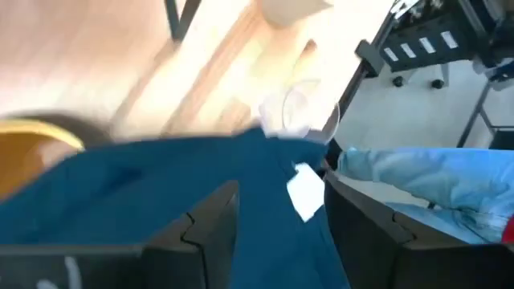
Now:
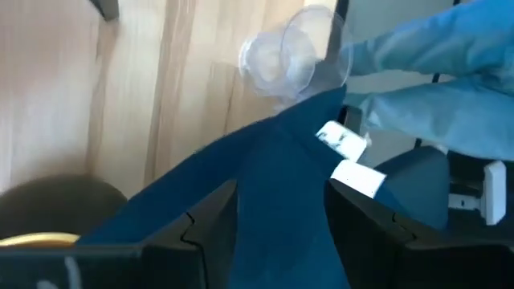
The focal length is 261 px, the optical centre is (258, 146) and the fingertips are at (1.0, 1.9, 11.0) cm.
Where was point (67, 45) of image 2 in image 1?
[139, 44]
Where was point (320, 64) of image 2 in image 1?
[315, 132]
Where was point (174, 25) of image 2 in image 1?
[217, 61]
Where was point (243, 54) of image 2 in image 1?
[257, 103]
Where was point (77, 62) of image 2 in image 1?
[138, 58]
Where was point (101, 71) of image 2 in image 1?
[150, 71]
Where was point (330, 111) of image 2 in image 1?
[307, 157]
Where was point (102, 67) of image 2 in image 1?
[152, 68]
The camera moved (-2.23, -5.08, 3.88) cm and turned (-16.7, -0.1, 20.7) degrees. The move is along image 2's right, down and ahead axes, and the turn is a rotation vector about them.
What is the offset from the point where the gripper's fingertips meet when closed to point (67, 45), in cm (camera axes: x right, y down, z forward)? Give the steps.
Match in image 1: (139, 44)
Lens distortion: small
Without the rotation = (139, 44) rotated by (16.7, 0.1, -20.7) degrees = (75, 5)
Parallax in y = 5 - 45 = -40 px
Pixels from centre = 5 - 146 = -141 px
Depth = (focal length * move down - pixels from centre * move ahead) / parallax = (261 * (-5.08) - (-141) * 3.88) / (-40) = (-1325.88 - (-547.08)) / (-40) = -778.8 / (-40) = 19.5 cm
Right of the camera ~ -14.5 cm
Down from the camera ~ -7.8 cm
From the fingertips = (right, down, depth) - fingertips = (-14.5, -7.8, 19.5) - (1.0, 1.9, 11.0) = (-15.5, -9.7, 8.5) cm
Between the fingers? no
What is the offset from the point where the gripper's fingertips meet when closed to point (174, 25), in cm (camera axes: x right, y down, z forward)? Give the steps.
Match in image 1: (217, 61)
Lens distortion: small
Without the rotation = (217, 61) rotated by (16.7, 0.1, -20.7) degrees = (165, -8)
Parallax in y = -8 - 25 = -33 px
Pixels from centre = -8 - 146 = -154 px
Depth = (focal length * move down - pixels from centre * move ahead) / parallax = (261 * (-5.08) - (-154) * 3.88) / (-33) = (-1325.88 - (-597.52)) / (-33) = -728.36 / (-33) = 22.1 cm
Right of the camera ~ -7.2 cm
Down from the camera ~ -10.5 cm
From the fingertips = (right, down, depth) - fingertips = (-7.2, -10.5, 22.1) - (1.0, 1.9, 11.0) = (-8.2, -12.4, 11.1) cm
Between the fingers? no
